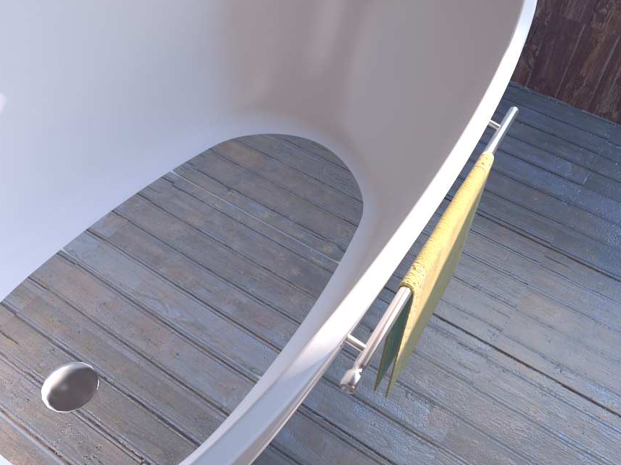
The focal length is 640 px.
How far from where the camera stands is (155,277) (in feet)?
5.43

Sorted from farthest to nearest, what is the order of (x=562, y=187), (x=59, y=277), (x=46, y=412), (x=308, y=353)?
(x=562, y=187) → (x=59, y=277) → (x=46, y=412) → (x=308, y=353)

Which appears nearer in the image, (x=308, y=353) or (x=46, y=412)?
(x=308, y=353)

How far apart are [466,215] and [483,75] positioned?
422mm

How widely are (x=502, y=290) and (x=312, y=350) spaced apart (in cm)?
102

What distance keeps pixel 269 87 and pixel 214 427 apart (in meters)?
1.10

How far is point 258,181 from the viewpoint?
1902 millimetres

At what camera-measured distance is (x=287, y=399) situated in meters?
0.75

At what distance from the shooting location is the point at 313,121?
2053 millimetres

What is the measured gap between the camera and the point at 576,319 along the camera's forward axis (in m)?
1.63

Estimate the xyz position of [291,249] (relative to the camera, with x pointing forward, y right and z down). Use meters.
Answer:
(1.74, -0.05, 0.04)

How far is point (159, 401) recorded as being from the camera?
4.71 ft

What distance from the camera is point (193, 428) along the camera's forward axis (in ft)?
4.59

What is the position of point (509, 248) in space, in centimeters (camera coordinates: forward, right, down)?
(177, 55, 4)

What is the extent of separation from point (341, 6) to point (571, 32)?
30.3 inches

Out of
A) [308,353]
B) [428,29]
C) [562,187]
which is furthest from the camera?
[562,187]

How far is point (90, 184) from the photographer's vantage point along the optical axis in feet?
5.86

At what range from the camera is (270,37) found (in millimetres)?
1991

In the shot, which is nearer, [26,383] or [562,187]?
[26,383]

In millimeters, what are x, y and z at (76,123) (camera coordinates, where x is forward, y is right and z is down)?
(1711, -623, -290)

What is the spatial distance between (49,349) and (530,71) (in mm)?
1776

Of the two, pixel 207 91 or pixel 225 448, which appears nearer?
pixel 225 448

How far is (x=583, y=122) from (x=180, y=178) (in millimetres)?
1358
